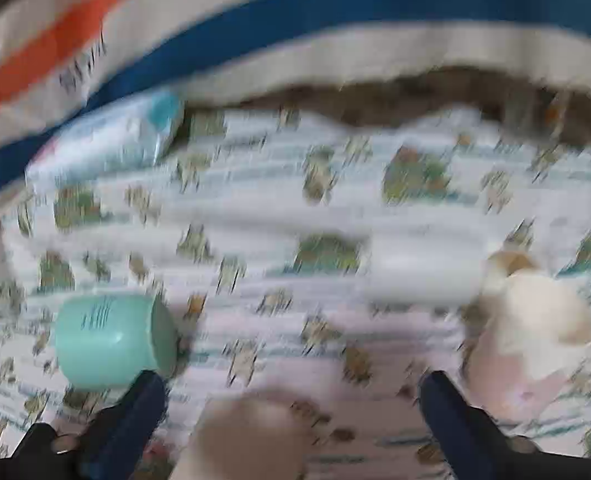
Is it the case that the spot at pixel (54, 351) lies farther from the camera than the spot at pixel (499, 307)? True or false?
True.
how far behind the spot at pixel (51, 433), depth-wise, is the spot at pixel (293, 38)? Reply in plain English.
My estimate is 7.4 inches.
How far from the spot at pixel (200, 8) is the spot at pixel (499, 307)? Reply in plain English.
~15.2 inches
